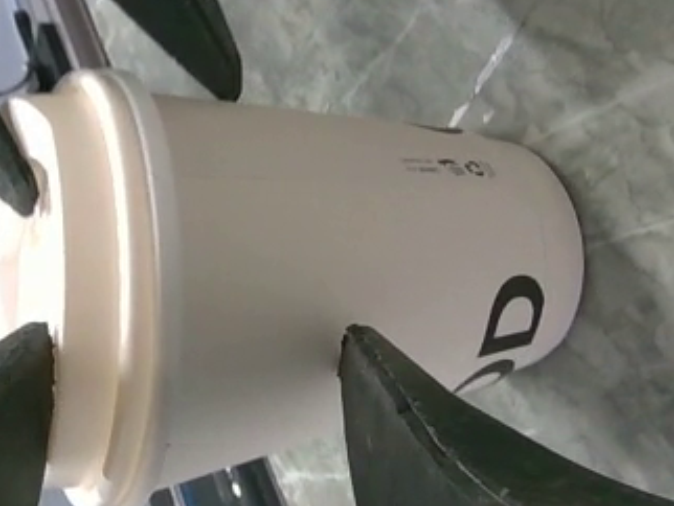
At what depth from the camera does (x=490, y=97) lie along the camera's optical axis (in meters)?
0.22

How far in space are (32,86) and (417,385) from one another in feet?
1.69

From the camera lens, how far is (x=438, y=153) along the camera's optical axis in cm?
17.9

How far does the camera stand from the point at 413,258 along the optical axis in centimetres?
15.9

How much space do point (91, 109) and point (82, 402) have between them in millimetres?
51

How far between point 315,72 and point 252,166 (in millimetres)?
151

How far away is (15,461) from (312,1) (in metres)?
0.21

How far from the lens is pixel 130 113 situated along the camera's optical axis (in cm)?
13.7

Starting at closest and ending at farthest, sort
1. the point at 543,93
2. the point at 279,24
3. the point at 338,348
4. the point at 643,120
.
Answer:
the point at 338,348, the point at 643,120, the point at 543,93, the point at 279,24

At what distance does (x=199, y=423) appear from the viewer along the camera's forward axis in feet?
0.45

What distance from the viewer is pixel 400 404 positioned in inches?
4.12

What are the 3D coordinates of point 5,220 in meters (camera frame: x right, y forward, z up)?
(-0.071, 0.169, 0.007)

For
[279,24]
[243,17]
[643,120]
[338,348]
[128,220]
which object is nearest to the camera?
[128,220]

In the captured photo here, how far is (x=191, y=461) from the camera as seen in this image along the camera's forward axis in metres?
0.14

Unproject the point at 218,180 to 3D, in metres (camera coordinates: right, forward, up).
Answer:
(-0.020, 0.138, 0.012)

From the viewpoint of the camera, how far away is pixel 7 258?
6.63 inches

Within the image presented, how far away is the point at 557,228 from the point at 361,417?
0.08 m

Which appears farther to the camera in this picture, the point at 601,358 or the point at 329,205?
the point at 601,358

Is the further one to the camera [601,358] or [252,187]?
[601,358]

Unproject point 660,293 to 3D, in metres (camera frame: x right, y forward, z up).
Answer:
(0.068, 0.185, -0.009)

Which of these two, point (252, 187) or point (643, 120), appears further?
point (643, 120)

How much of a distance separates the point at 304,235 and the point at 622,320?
0.09m

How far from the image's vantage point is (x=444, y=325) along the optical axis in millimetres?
168
